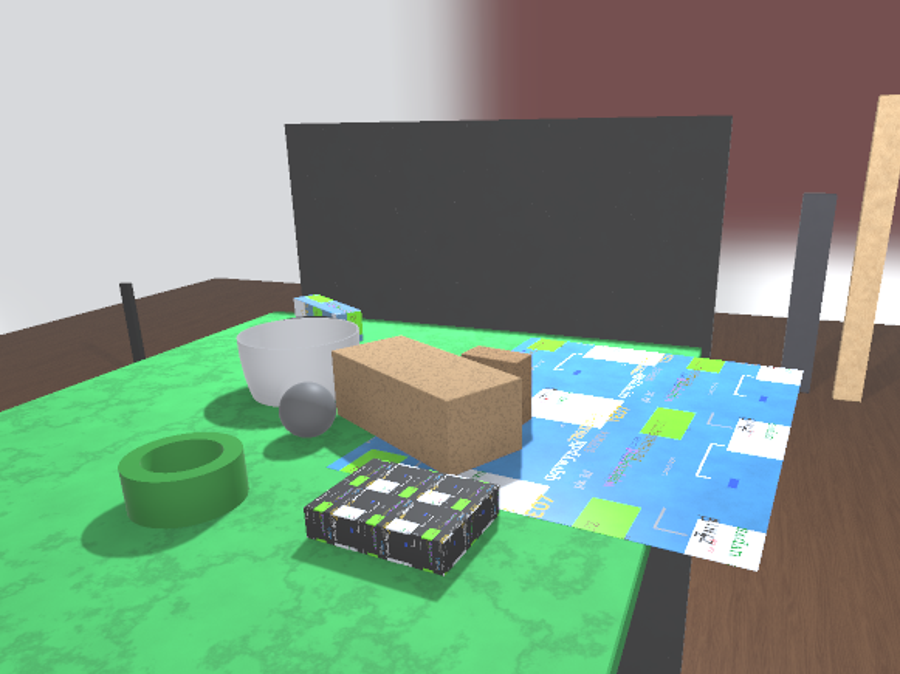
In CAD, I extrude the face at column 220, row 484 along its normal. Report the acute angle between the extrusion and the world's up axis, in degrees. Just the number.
90
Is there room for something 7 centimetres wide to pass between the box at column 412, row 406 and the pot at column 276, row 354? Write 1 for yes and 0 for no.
0
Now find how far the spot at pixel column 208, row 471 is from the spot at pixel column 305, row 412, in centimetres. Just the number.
17
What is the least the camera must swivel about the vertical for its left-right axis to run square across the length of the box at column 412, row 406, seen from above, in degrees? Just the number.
37
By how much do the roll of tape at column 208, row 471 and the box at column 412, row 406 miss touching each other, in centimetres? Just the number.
16
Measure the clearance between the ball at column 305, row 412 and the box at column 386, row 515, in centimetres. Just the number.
13
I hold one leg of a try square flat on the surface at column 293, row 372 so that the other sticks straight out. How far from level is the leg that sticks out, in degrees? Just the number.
5
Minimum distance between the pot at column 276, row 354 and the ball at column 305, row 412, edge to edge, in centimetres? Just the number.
6
